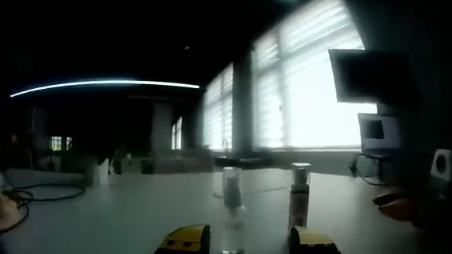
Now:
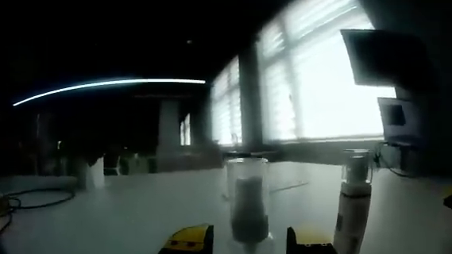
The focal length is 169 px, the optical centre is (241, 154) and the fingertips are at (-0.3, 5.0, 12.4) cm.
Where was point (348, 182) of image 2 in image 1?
[294, 183]
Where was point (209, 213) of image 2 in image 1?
[203, 215]
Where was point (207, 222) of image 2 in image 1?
[203, 222]
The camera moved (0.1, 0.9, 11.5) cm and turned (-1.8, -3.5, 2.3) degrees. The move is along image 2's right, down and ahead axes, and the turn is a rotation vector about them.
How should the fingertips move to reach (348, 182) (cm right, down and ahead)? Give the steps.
Match in image 1: (294, 183)
Lens distortion: too large to triangulate
Depth by eye ≈ 13.2 cm
Right of the camera ≈ 9.8 cm
Down from the camera ≈ 2.6 cm
Offset = (right, down, depth) - fingertips = (9.8, 2.6, 13.2) - (-0.3, 5.0, 12.4) = (10.1, -2.4, 0.8) cm
Between the fingers? no
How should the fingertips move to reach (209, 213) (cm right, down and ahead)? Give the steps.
Match in image 1: (203, 215)
Lens distortion: small
With the camera's turn undone = (203, 215) rotated by (1.8, 3.5, -2.3) degrees = (216, 210)
Parallax in x = 216 - 209 = 7 px, too small to triangulate
Depth by eye ≈ 32.3 cm
Right of the camera ≈ -6.6 cm
Down from the camera ≈ 11.9 cm
Offset = (right, down, depth) - fingertips = (-6.6, 11.9, 32.3) - (-0.3, 5.0, 12.4) = (-6.3, 6.9, 19.9) cm
Between the fingers? no
